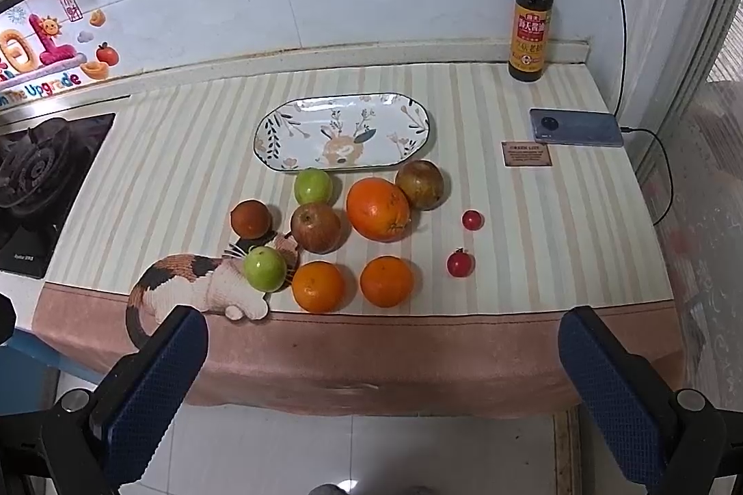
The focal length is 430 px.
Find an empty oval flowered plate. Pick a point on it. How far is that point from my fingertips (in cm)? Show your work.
Where the fingertips would meet: at (386, 305), depth ≈ 12.9 cm
Empty oval flowered plate: at (344, 131), depth ≈ 67.7 cm
Forward = object depth − fingertip depth = 67.7 − 12.9 = 54.8 cm
Right of the fingertips ≈ -6.3 cm
Down from the fingertips ≈ -12.9 cm
Straight-line distance = √(forward² + right² + down²) = √(54.8² + (-6.3)² + (-12.9)²) = 56.6 cm
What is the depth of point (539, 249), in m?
0.529
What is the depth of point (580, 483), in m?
0.881
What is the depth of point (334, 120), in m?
0.692
